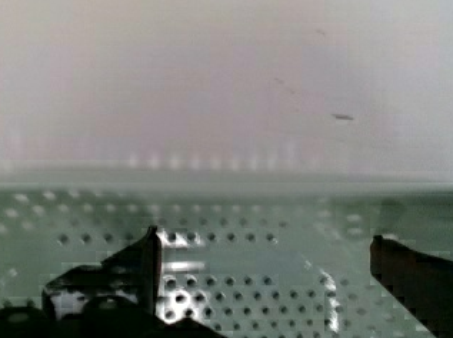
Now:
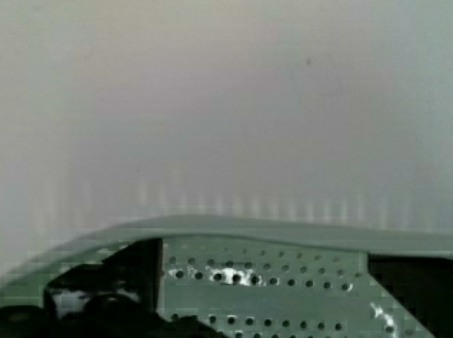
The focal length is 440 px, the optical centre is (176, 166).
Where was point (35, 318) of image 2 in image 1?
on the gripper
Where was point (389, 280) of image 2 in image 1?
on the gripper
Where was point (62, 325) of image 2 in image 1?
on the gripper
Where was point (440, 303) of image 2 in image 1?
on the gripper
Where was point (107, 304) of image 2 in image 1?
on the gripper
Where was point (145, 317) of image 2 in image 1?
on the gripper
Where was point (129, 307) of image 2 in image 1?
on the gripper
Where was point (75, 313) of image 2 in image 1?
on the gripper
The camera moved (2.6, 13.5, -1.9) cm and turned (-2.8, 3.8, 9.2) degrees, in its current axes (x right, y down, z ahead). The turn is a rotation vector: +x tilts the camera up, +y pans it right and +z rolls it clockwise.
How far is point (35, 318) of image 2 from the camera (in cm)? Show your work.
Same point in image 1: it moves with the camera, so can't triangulate
Estimated depth ≈ 9.5 cm
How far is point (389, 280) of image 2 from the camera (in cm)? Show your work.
Same point in image 1: it moves with the camera, so can't triangulate
Estimated depth ≈ 15.4 cm
